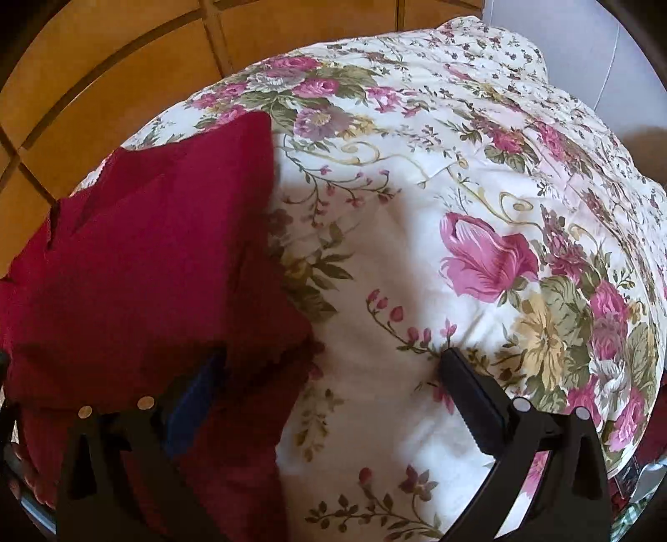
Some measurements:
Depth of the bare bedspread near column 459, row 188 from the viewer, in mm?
141 millimetres
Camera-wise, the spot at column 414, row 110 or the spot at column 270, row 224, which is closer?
the spot at column 270, row 224
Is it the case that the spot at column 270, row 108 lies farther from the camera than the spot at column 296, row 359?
yes
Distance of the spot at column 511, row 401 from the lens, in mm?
63 millimetres
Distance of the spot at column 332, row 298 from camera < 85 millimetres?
no
